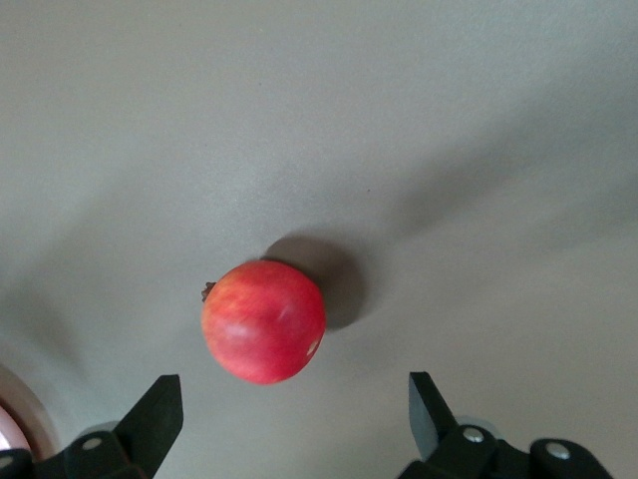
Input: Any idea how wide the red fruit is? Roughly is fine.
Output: 73 millimetres or so.
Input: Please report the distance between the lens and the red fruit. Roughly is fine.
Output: The depth is 218 millimetres.
